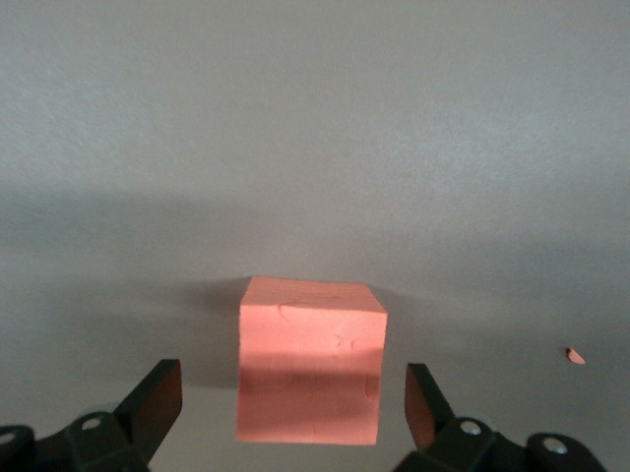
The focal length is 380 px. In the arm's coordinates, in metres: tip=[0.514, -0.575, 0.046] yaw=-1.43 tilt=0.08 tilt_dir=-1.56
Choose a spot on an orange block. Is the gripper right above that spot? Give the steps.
Orange block: at (310, 365)
Where the gripper would land: (294, 384)
Gap right in the picture ≈ 0.007 m
Gap up in the picture ≈ 0.014 m
Picture right, in the arm's axes = (cos(yaw), sin(yaw)) = (cos(-1.43), sin(-1.43)) = (0.140, -0.990)
Picture up, in the arm's axes = (-sin(yaw), cos(yaw)) = (0.990, 0.140)
Move = gap right × picture right + gap up × picture up = 0.007 × (0.140, -0.990) + 0.014 × (0.990, 0.140) = (0.015, -0.005) m
Target = tip + move = (0.514, -0.575) + (0.015, -0.005) = (0.529, -0.580) m
Distance to move = √(0.015² + (-0.005)²) = 0.016 m
Lined up (within 0.02 m)? 0.016 < 0.02, so yes
